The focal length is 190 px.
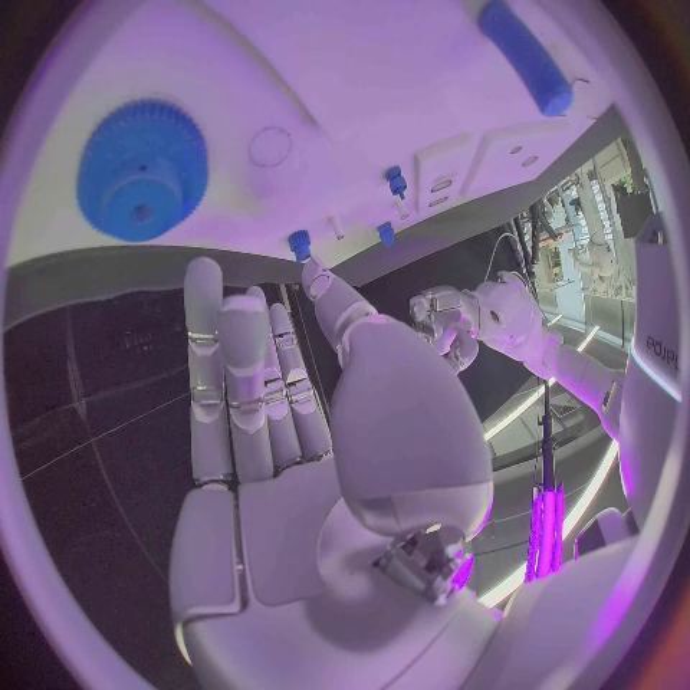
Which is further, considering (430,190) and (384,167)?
(430,190)

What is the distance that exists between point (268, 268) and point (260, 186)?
0.469ft

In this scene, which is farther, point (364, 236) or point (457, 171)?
point (364, 236)

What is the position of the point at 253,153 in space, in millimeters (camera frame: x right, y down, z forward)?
(-44, -80, 76)

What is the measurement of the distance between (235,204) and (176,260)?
0.232ft

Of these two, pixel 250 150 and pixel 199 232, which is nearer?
pixel 250 150

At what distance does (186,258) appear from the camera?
0.127 meters

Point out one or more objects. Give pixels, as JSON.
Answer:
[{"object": "blue gear", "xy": [143, 170]}]

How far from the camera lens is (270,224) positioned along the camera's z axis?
5.81 inches

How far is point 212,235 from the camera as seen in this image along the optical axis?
4.72 inches

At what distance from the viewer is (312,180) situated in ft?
0.385

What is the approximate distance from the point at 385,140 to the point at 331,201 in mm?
66

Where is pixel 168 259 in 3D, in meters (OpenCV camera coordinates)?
(-0.136, -0.055, 0.114)

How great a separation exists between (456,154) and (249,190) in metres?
0.163

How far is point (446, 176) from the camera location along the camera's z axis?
5.61 inches

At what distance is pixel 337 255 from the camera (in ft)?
0.985

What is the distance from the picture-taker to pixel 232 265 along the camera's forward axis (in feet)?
0.597

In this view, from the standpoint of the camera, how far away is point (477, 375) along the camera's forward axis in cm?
114.4
